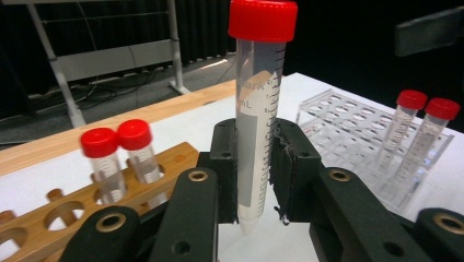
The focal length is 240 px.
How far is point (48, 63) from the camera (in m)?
1.725
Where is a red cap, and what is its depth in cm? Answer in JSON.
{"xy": [263, 19], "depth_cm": 6.2}
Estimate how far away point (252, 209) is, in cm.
11.0
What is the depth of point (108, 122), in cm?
43.2
